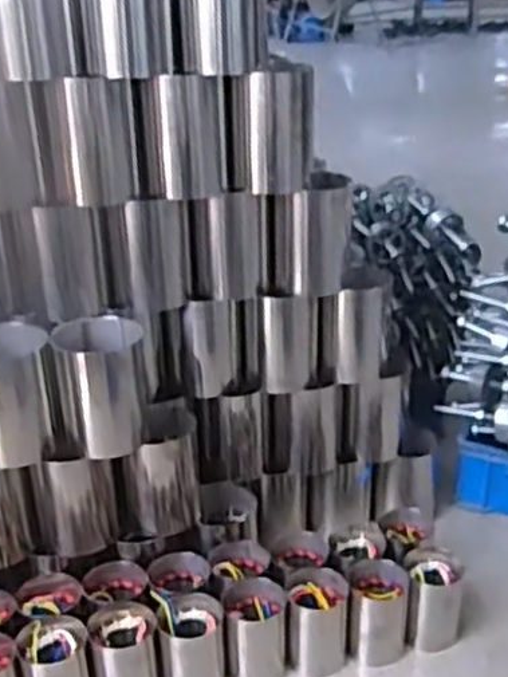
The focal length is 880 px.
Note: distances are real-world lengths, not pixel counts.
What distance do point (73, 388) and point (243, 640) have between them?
16.42 inches

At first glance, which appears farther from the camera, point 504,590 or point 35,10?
point 504,590

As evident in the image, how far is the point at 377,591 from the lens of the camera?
1.232 m

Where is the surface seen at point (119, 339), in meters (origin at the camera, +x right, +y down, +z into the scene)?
(-0.181, 0.004, 1.215)

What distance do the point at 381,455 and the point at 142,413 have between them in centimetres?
45.8

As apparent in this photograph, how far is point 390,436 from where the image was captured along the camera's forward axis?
1459mm

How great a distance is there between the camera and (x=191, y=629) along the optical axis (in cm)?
118.5

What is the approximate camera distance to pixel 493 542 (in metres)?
1.483

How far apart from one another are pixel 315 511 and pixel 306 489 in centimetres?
6.2

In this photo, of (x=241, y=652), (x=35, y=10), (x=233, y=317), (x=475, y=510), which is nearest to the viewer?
(x=35, y=10)

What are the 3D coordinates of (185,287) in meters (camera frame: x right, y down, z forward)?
(-0.097, -0.071, 1.288)

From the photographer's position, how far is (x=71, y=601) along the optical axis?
1.228 m

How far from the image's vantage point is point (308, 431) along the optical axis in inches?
55.77

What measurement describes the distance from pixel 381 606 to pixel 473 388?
1.421 feet

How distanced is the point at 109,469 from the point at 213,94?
1.735 ft

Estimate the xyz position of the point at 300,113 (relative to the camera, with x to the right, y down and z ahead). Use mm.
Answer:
(66, -301, 1204)

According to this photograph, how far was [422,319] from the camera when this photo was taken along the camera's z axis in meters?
1.673

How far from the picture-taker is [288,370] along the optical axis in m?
1.374

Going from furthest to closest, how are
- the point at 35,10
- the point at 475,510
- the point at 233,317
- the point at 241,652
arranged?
the point at 475,510 → the point at 233,317 → the point at 241,652 → the point at 35,10

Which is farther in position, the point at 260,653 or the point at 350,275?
the point at 350,275

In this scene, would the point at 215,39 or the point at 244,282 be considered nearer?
the point at 215,39

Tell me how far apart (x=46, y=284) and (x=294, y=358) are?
0.390 meters

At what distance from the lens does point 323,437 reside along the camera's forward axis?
1429 millimetres
